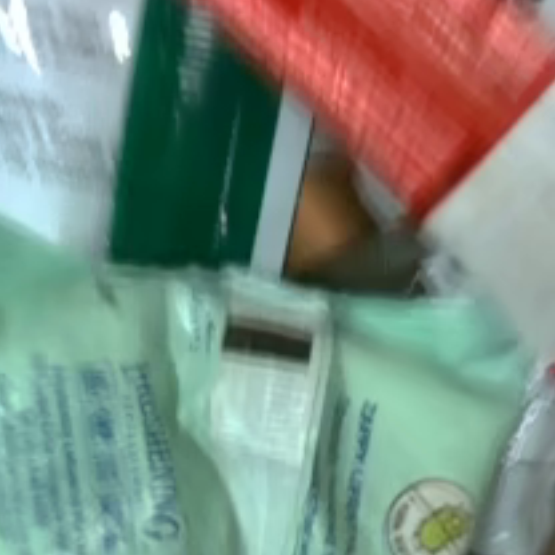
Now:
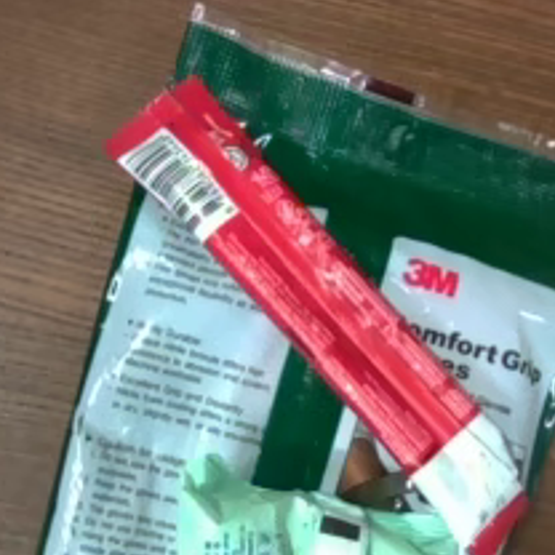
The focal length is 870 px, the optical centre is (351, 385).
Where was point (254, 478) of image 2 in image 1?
[113, 250]
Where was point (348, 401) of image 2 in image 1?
[280, 69]
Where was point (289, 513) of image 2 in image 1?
[166, 318]
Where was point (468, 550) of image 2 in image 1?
[554, 368]
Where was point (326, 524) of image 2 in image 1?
[236, 337]
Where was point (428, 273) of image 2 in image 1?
out of view
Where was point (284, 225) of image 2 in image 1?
out of view
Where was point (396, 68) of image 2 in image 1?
out of view
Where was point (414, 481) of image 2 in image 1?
[434, 230]
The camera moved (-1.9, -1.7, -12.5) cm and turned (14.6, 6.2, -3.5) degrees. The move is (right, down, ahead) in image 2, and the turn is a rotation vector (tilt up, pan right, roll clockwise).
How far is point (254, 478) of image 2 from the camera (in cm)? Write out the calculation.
Match in image 1: (113, 250)
Lens distortion: small
Without the rotation = (113, 250) rotated by (-14.6, -6.2, 3.5) degrees = (13, 455)
Shift in x = 13 - 254 = -241 px
Pixels from centre = 13 - 351 = -338 px
Depth = (focal length * move right - pixels from centre * move ahead) / shift = (870 * (-1.9) - (-338) * (-12.5)) / (-241) = (-1653 - 4225) / (-241) = -5878 / (-241) = 24.4 cm
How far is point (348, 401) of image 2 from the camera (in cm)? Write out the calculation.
Match in image 1: (280, 69)
Lens distortion: small
Without the rotation = (280, 69) rotated by (-14.6, -6.2, 3.5) degrees = (203, 295)
Shift in x = 203 - 348 = -145 px
Pixels from centre = 203 - 351 = -148 px
Depth = (focal length * move right - pixels from centre * move ahead) / shift = (870 * (-1.9) - (-148) * (-12.5)) / (-145) = (-1653 - 1850) / (-145) = -3503 / (-145) = 24.2 cm
